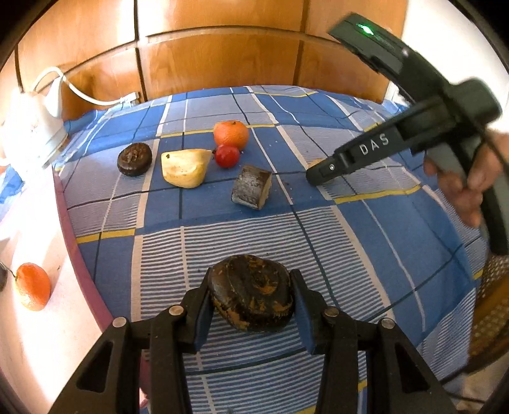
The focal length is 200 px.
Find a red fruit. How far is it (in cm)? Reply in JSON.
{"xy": [226, 155], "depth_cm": 18.5}
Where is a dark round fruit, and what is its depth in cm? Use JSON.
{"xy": [134, 158], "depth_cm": 17.1}
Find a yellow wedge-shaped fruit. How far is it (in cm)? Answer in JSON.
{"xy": [185, 167], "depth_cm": 15.8}
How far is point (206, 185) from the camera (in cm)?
17.9
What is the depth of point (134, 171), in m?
0.173
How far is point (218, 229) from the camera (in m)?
0.150
